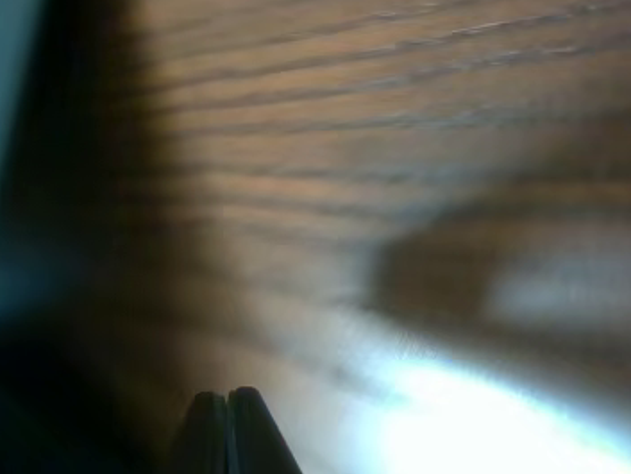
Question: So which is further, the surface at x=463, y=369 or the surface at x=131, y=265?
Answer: The surface at x=131, y=265 is deeper.

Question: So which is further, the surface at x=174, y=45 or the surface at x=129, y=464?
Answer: The surface at x=129, y=464 is deeper.

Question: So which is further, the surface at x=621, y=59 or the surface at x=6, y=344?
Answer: The surface at x=6, y=344 is deeper.

